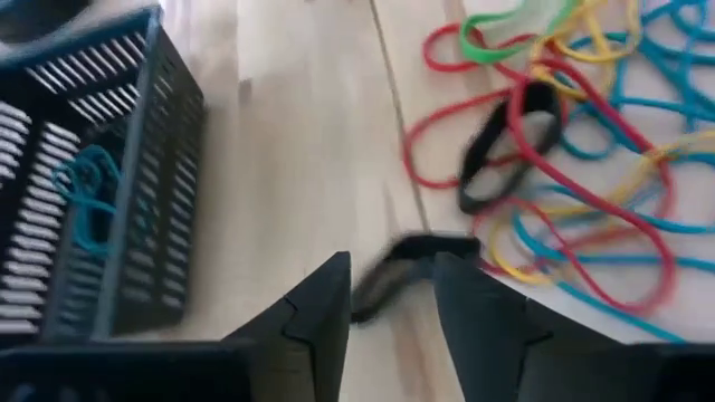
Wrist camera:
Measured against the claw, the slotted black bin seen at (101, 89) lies left.
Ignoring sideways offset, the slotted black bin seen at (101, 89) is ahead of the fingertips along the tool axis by 0.114 metres.
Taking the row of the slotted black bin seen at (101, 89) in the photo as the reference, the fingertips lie below it.
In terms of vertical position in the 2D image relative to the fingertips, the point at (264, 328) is further down.
